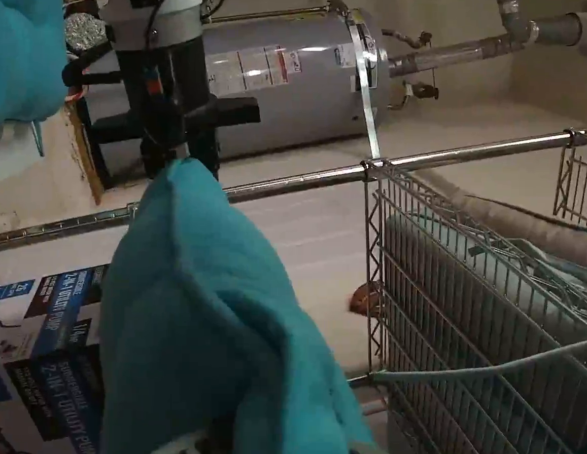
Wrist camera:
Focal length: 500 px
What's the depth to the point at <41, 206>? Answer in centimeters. Approx. 213.6 cm.
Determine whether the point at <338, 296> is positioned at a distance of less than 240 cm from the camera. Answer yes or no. Yes.
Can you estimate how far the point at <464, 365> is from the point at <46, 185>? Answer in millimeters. Approx. 2011 mm.
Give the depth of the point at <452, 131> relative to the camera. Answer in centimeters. Approx. 270.3 cm.
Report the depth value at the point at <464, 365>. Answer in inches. Approx. 24.1 in.
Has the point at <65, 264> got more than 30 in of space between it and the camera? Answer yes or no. Yes.
